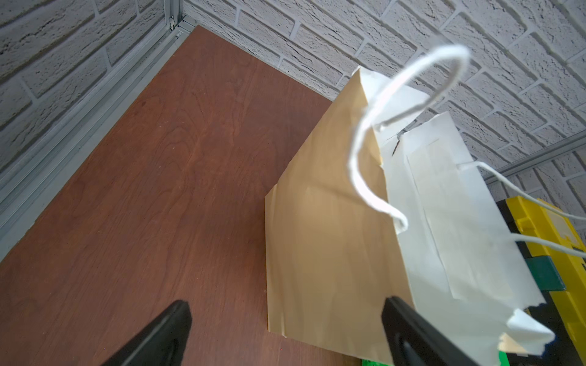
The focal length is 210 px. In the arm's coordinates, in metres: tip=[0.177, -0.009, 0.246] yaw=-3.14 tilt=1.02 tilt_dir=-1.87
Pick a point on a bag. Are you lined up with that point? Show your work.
Bag: at (340, 262)
Where the gripper would land if lowered vertically: (214, 301)
Offset right in the picture ≈ 0.071 m
Offset up in the picture ≈ 0.027 m
Picture right, in the arm's axes = (cos(yaw), sin(yaw)) = (cos(-3.14), sin(-3.14)) = (-1.000, -0.002)
Picture up, in the arm's axes = (-sin(yaw), cos(yaw)) = (0.002, -1.000)
Move = offset right × picture right + offset up × picture up = 0.071 × (-1.000, -0.002) + 0.027 × (0.002, -1.000) = (-0.071, -0.027) m
Target = tip + move = (0.177, -0.009) + (-0.071, -0.027) = (0.106, -0.036) m
Distance to move = √((-0.071)² + (-0.027)²) = 0.076 m
Lined up (within 0.02 m)? 0.076 ≥ 0.02, so no
